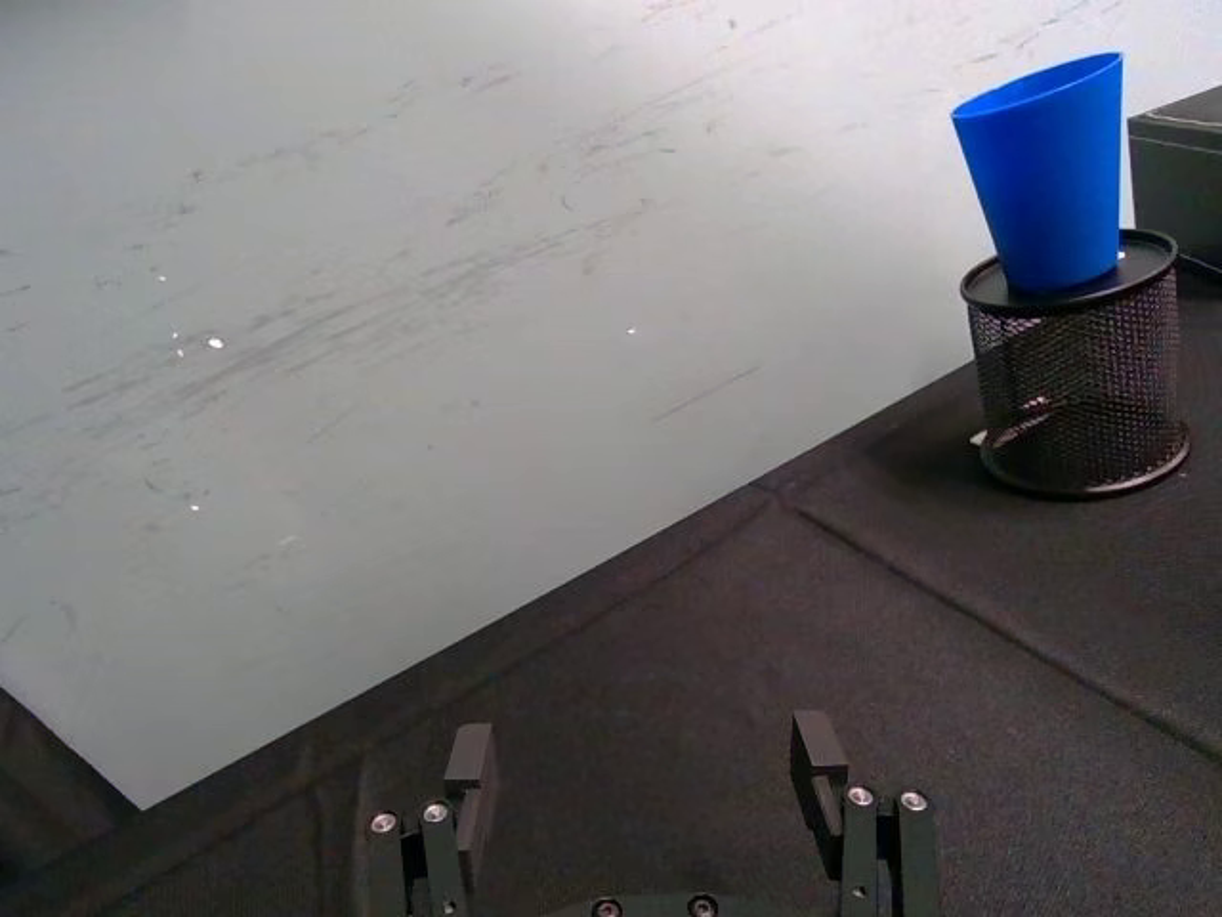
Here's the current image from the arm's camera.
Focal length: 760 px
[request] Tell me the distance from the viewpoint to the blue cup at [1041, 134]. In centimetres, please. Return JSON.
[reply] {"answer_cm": 29.1}
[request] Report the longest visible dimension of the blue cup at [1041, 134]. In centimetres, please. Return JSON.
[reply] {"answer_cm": 9.4}
